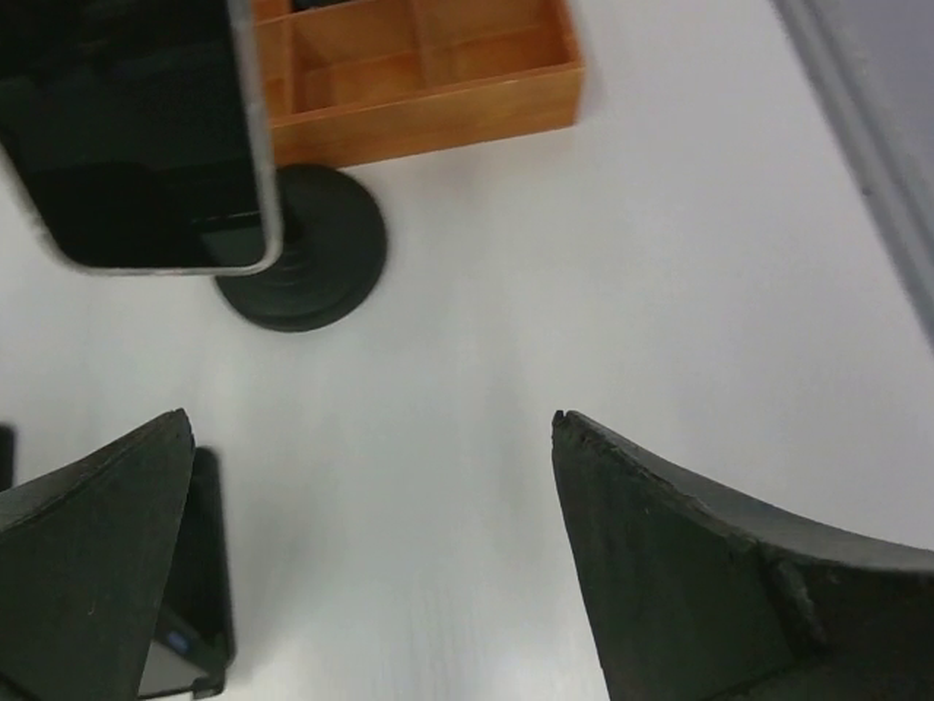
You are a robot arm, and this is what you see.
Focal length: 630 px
Would nudging the phone a little to the right in the camera's view make the gap between the phone and the gripper smaller or larger?
[A] larger
[B] smaller
B
Could a small rightward step, from the camera's view, help line the gripper up with the phone?
[A] no
[B] yes
A
